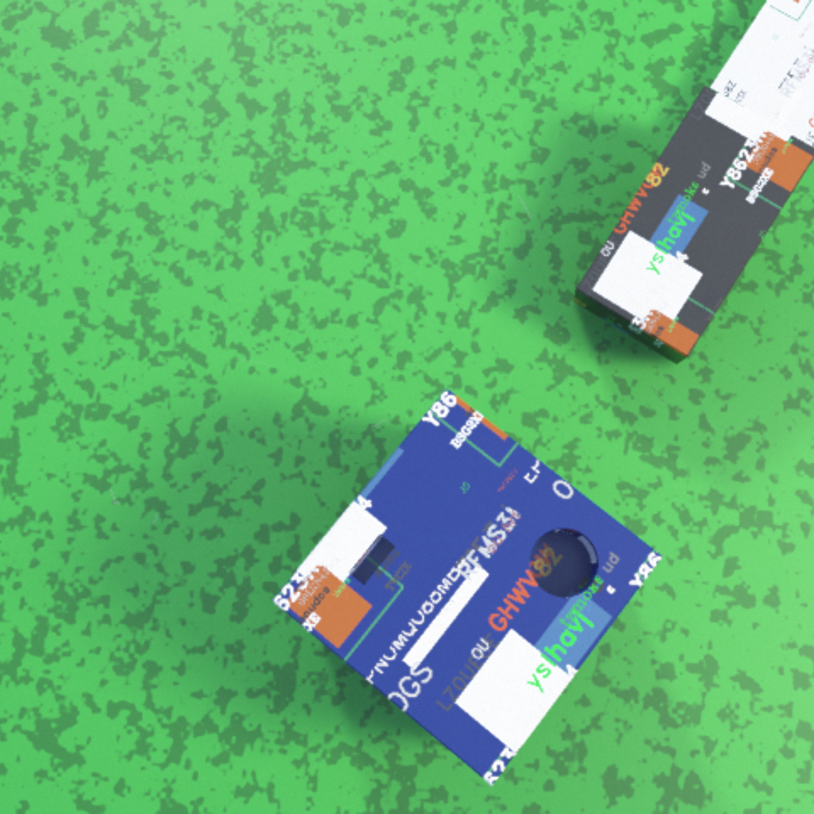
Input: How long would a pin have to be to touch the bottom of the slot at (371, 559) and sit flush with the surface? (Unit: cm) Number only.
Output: 0.5
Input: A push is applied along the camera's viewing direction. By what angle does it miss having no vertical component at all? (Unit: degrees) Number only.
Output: 78
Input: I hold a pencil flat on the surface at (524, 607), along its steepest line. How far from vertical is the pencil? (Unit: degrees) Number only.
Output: 90
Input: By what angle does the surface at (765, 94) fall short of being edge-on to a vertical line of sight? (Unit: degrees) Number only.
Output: 90
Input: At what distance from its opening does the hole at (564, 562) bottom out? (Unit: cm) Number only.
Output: 1.3
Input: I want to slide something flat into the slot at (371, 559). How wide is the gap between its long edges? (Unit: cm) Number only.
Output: 0.5
